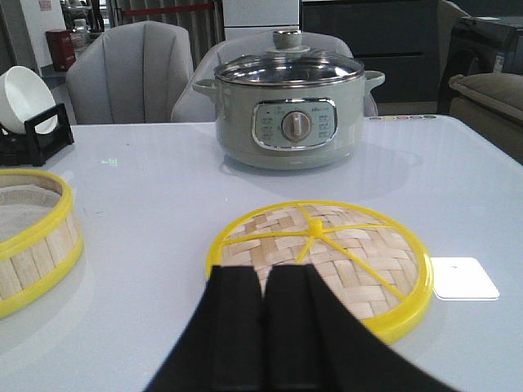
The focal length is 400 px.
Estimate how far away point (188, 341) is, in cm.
8.2
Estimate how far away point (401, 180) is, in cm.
58.7
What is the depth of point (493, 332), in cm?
32.9
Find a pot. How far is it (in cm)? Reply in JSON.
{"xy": [289, 102], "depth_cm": 54.9}
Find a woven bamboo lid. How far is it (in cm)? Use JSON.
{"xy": [373, 263], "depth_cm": 36.4}
